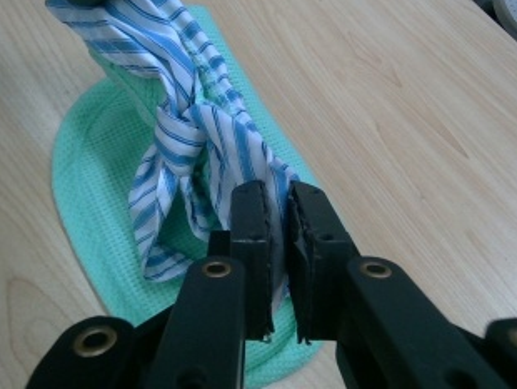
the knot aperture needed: 1.4 centimetres
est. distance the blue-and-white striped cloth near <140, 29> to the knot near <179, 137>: 3.3 centimetres
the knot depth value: 10.4 centimetres
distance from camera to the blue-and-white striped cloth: 10.5 centimetres
